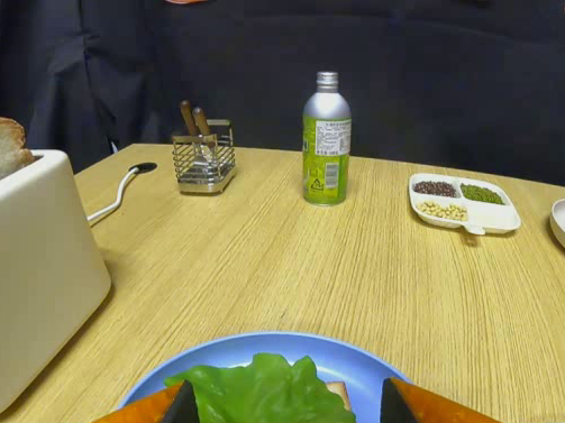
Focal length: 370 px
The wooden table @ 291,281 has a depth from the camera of 35.8 cm.
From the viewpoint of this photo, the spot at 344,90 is 71.5 cm away.
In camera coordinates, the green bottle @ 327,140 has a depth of 46.2 cm.
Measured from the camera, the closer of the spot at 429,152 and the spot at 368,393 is the spot at 368,393.
